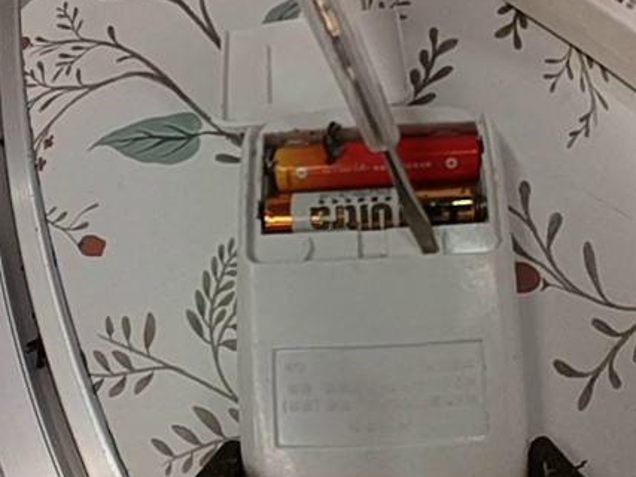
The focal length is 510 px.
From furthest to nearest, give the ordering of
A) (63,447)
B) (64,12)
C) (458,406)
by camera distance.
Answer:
1. (64,12)
2. (63,447)
3. (458,406)

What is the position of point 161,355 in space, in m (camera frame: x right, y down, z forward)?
(-0.037, 0.027, 0.114)

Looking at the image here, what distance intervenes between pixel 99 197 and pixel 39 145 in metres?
0.032

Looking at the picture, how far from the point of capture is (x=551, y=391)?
0.319 ft

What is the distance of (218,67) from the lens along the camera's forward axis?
0.132m

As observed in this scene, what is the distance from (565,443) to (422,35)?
0.106 m

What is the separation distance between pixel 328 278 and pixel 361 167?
2.3 centimetres

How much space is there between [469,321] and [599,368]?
0.122 ft

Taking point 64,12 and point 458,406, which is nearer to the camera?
point 458,406

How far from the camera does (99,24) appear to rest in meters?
0.145

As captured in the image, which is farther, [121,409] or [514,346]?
[121,409]

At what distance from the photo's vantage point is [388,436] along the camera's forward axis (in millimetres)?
84

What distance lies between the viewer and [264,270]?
9.5 centimetres

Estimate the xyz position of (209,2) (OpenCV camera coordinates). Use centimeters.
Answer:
(-3.4, -7.0, 13.9)

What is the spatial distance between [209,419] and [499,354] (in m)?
0.064

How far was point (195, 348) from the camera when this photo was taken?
0.113 m

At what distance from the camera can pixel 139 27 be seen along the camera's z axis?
0.465ft

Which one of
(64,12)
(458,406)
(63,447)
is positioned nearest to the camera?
(458,406)

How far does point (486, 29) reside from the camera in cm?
12.2

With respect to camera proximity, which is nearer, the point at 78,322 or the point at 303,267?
the point at 303,267

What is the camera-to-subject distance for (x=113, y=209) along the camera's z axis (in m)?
0.126

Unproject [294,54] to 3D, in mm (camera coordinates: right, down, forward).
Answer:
(-7, -48, 127)

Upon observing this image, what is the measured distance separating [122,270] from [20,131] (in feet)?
0.208
